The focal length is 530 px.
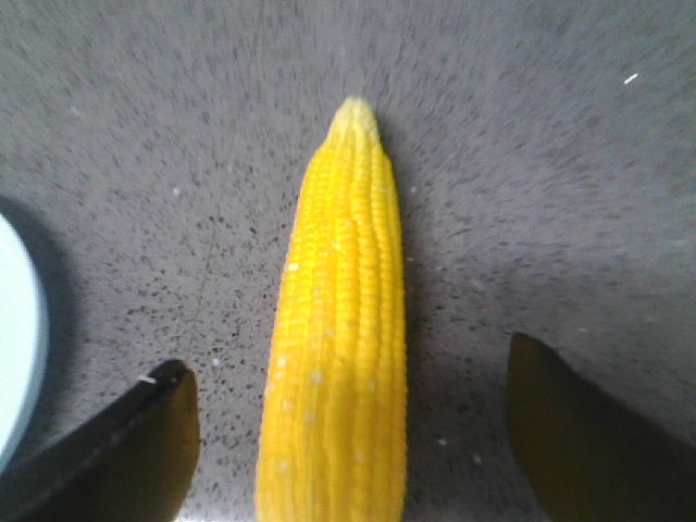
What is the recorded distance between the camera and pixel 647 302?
0.720 ft

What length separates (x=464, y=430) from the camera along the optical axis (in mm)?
211

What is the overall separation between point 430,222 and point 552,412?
15.5cm

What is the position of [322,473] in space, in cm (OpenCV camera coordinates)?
(-0.7, 7.0, 16.9)

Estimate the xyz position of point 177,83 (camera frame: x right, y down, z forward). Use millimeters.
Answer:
(-90, -90, 292)

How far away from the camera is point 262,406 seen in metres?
0.224

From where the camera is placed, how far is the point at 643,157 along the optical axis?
243 millimetres

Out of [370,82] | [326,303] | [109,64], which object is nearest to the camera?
[326,303]

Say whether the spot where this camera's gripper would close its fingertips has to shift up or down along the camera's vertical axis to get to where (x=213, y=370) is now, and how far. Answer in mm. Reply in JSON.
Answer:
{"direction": "down", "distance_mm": 21}

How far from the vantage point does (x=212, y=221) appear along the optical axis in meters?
0.258

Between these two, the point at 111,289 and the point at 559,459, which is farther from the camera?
the point at 111,289

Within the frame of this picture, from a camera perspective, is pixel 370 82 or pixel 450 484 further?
pixel 370 82

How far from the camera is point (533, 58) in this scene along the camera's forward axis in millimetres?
270

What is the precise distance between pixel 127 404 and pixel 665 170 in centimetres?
23.9

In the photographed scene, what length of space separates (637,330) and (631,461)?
16.4 centimetres

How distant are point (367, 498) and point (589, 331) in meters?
0.114

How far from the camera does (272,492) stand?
0.566 feet

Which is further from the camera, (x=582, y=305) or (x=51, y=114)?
(x=51, y=114)

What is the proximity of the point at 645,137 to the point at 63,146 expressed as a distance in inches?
11.34

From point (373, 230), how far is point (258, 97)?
0.393 ft

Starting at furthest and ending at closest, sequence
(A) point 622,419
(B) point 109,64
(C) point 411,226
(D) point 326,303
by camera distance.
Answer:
(B) point 109,64 > (C) point 411,226 > (D) point 326,303 > (A) point 622,419

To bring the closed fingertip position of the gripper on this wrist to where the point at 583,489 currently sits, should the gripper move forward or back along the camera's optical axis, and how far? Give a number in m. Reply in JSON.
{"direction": "back", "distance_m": 0.031}

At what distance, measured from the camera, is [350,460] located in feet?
0.560

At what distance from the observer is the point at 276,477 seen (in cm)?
17.2

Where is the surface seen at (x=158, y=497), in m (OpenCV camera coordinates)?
(-0.033, 0.044, 0.096)

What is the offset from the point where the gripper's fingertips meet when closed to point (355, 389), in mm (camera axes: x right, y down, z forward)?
(1, 15, 62)

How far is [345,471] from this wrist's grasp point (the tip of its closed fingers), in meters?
0.065
